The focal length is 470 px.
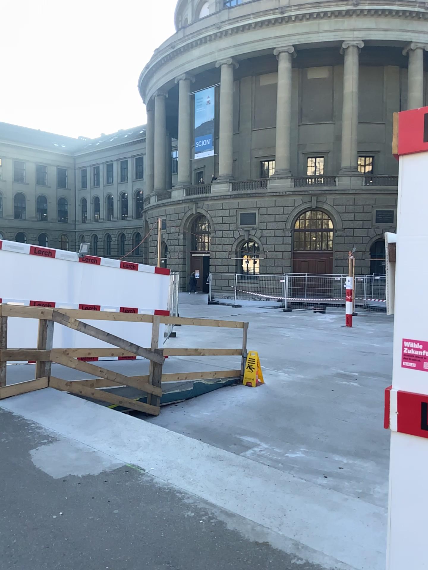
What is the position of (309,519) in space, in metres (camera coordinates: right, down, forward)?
(0.58, 1.43, 2.81)

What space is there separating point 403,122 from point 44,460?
133 inches

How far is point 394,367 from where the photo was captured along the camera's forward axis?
1.68 meters

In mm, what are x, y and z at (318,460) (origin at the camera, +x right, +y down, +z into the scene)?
(797, 1376, 3564)

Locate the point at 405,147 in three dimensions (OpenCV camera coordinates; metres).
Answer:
(0.66, -0.45, 1.62)

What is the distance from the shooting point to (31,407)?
4766 millimetres

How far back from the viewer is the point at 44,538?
8.64 ft

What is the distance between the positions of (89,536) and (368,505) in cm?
169

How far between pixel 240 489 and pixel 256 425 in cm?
115

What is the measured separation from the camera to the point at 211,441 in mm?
3986

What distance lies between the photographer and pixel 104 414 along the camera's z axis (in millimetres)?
4641

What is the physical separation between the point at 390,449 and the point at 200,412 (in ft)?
10.3

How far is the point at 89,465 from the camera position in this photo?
3.54 meters

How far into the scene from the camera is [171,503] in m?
3.00

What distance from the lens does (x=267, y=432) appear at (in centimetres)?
413

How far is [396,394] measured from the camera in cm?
167
